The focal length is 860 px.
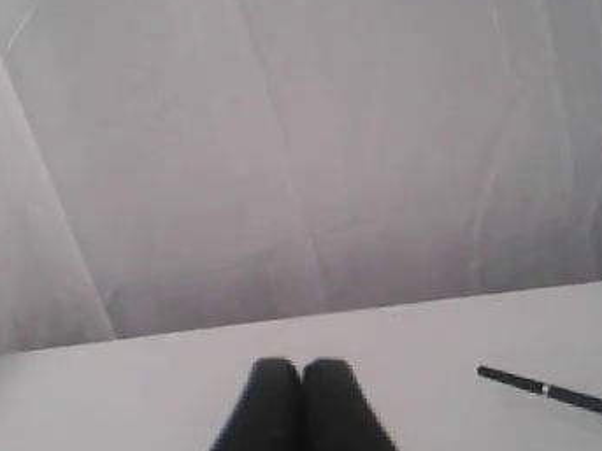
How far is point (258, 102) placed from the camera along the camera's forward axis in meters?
0.878

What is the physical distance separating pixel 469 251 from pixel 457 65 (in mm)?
205

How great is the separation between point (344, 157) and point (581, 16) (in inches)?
10.34

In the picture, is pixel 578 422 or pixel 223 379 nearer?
pixel 578 422

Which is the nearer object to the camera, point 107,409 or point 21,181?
point 107,409

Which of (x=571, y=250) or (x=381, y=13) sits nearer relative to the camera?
(x=381, y=13)

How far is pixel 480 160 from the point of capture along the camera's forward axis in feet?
2.850

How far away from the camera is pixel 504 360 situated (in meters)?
0.758

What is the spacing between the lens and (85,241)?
0.979 m

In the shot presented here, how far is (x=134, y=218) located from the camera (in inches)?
37.78

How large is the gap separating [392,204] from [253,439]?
0.820 m

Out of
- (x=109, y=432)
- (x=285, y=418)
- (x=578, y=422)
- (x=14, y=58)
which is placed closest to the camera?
(x=285, y=418)

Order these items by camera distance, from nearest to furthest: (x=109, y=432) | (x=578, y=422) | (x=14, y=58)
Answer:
(x=578, y=422), (x=109, y=432), (x=14, y=58)

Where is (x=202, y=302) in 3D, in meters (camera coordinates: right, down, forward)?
(-0.113, 0.088, 0.991)

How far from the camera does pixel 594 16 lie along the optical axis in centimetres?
78.6

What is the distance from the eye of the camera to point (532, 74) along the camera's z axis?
2.689 ft

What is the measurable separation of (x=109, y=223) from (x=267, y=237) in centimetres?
17.9

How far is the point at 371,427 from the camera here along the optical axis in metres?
0.098

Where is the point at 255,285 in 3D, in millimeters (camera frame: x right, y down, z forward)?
(-51, 67, 973)

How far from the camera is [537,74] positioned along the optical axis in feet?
2.687

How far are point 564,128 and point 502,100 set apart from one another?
6.6cm

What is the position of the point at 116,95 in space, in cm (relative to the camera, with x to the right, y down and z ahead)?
(-19.3, -13.6, 89.9)

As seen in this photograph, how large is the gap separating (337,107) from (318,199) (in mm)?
105
